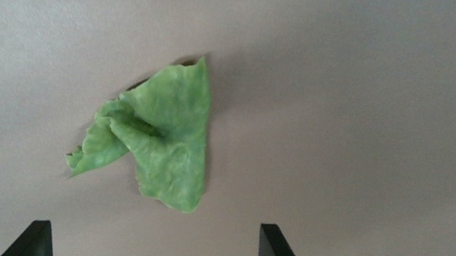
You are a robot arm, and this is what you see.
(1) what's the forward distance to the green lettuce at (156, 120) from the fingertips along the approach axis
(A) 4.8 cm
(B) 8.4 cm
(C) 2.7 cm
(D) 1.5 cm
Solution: (B) 8.4 cm
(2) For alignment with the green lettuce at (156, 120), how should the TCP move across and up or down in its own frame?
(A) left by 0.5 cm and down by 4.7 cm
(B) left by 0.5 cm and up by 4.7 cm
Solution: (B) left by 0.5 cm and up by 4.7 cm
